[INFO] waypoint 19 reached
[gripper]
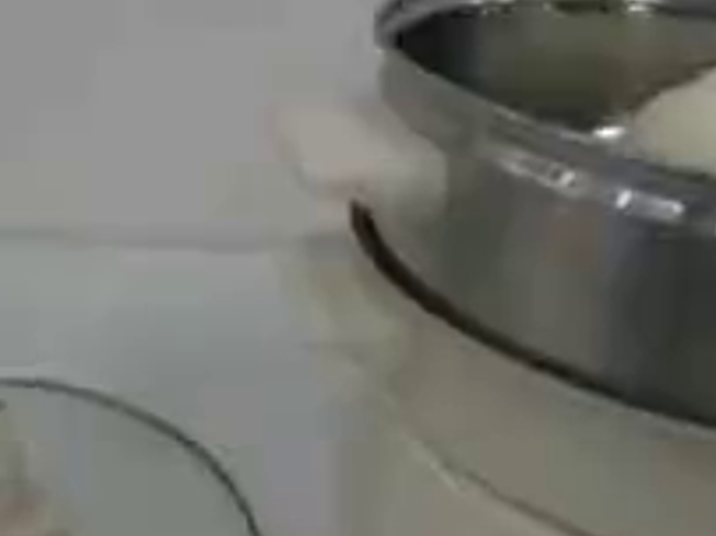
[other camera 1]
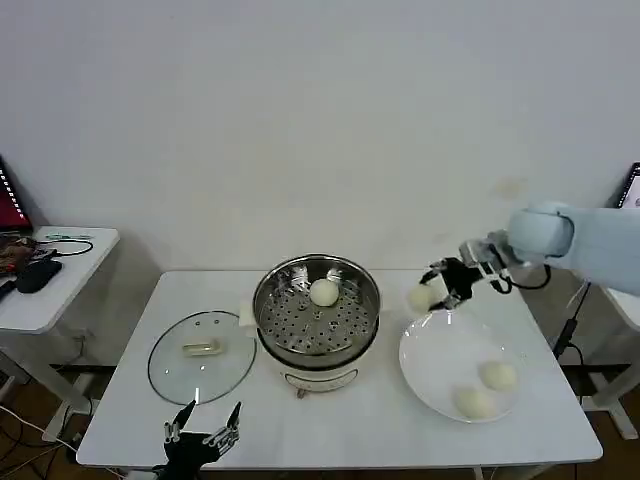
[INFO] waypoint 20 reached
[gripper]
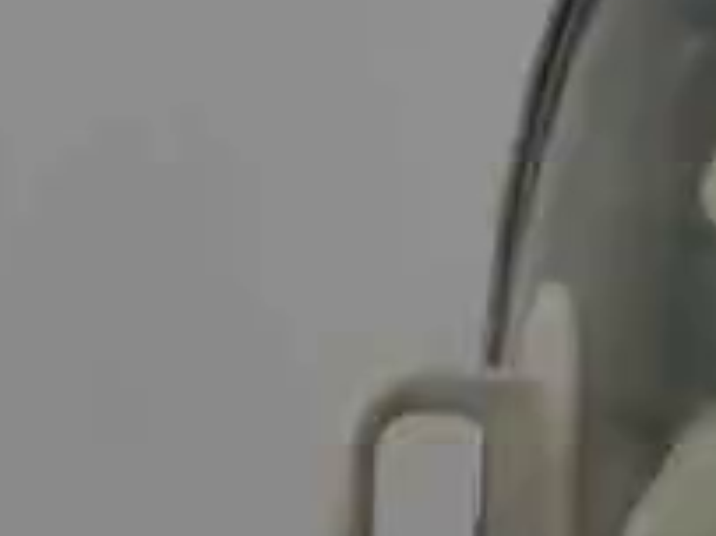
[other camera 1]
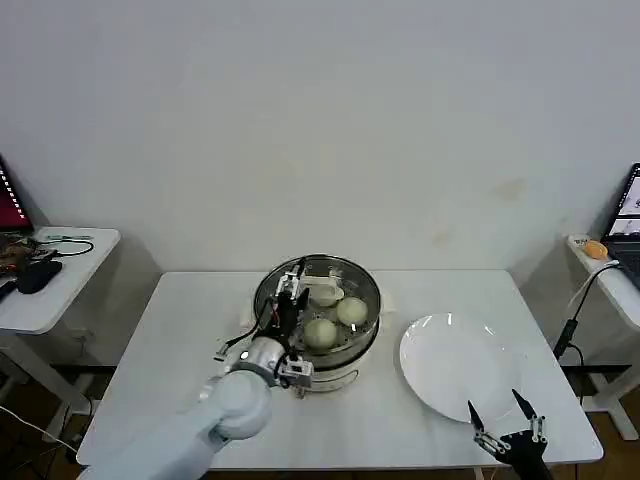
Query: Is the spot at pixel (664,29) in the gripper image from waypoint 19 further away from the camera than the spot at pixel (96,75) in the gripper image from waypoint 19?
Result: No
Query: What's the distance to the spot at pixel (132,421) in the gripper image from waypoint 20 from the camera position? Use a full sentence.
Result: The spot at pixel (132,421) in the gripper image from waypoint 20 is at a depth of 50.8 centimeters.
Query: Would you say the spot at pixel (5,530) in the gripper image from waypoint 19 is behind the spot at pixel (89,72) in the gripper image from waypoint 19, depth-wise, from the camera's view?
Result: No
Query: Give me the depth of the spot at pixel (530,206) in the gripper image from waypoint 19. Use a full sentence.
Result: From the lens, the spot at pixel (530,206) in the gripper image from waypoint 19 is about 34.0 centimeters away.
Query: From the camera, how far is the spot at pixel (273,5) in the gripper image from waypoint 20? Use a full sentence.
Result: In camera coordinates, the spot at pixel (273,5) in the gripper image from waypoint 20 has a depth of 56.1 centimeters.
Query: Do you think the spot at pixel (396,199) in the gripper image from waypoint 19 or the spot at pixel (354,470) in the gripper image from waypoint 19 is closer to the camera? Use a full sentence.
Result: Of the spot at pixel (396,199) in the gripper image from waypoint 19 and the spot at pixel (354,470) in the gripper image from waypoint 19, the shallower in depth is the spot at pixel (396,199) in the gripper image from waypoint 19.
